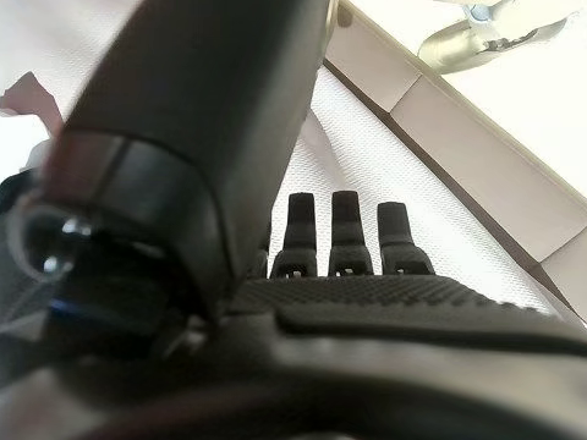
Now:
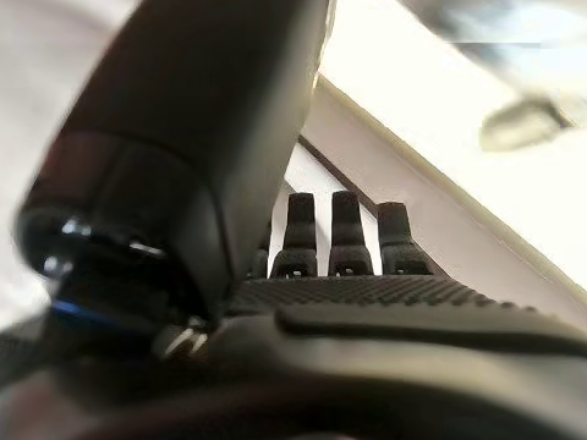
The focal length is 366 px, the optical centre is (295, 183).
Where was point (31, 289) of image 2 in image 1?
hidden
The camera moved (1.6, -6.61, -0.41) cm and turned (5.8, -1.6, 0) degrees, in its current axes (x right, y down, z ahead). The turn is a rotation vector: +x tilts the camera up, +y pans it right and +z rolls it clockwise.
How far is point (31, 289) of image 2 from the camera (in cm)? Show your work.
Same point in image 1: hidden, so can't triangulate
Depth by eye: about 47.8 cm
